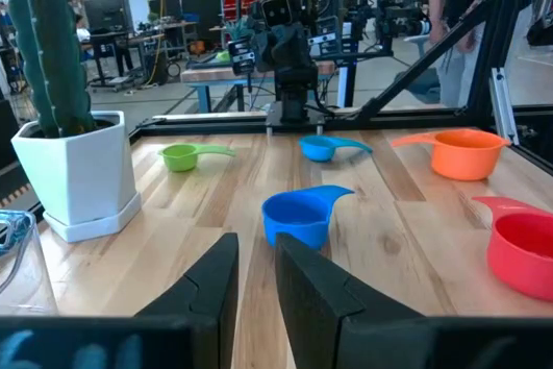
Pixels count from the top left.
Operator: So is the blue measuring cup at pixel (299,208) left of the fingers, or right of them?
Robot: right
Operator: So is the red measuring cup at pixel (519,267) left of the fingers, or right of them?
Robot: right
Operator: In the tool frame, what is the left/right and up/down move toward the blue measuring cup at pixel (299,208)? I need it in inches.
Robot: 3.0 inches right; 4.2 inches down
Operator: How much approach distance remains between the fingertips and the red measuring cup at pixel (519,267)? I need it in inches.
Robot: around 5.9 inches
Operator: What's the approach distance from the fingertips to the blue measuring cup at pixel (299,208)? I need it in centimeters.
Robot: around 28.5 centimeters
